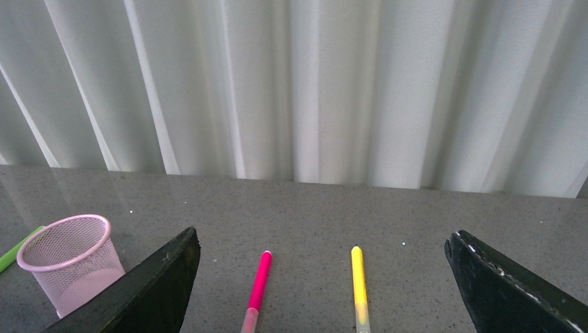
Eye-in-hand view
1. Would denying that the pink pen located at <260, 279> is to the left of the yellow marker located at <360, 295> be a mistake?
Yes
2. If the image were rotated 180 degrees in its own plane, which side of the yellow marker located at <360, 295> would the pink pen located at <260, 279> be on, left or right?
Right
